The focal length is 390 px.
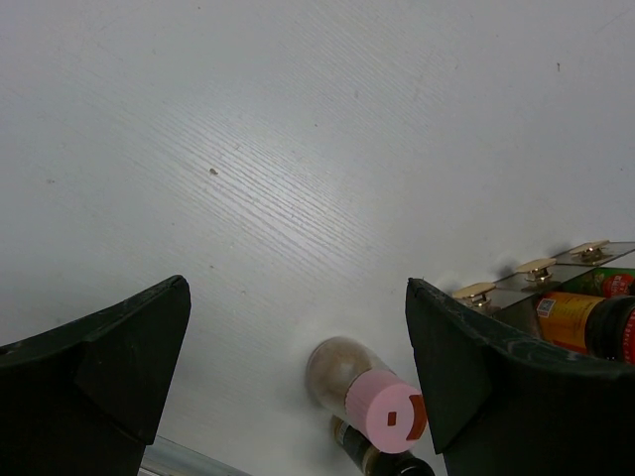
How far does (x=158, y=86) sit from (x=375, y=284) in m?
0.255

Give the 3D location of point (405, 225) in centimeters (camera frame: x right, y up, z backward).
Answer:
(9.3, 1.6, -38.0)

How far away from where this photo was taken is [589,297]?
33.8 centimetres

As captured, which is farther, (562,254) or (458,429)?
(562,254)

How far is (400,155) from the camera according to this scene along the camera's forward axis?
379mm

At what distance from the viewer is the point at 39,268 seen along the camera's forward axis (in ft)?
0.944

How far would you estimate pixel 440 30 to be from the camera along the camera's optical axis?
1.294 ft

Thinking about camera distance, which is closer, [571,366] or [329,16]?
[571,366]

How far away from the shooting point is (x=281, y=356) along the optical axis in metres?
0.342

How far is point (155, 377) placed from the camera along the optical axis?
11.8 cm

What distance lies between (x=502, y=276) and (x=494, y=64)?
227 millimetres

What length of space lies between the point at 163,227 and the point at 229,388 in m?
0.145

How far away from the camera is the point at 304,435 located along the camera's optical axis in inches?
13.67

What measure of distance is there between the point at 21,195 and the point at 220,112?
6.42 inches

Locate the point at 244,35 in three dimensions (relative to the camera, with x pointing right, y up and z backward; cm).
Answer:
(-5.7, 17.9, -33.5)

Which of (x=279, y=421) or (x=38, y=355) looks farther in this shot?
(x=279, y=421)

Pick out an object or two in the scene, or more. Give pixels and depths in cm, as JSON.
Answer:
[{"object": "shaker", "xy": [382, 402], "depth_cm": 25.4}]

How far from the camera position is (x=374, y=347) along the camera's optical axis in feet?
1.212
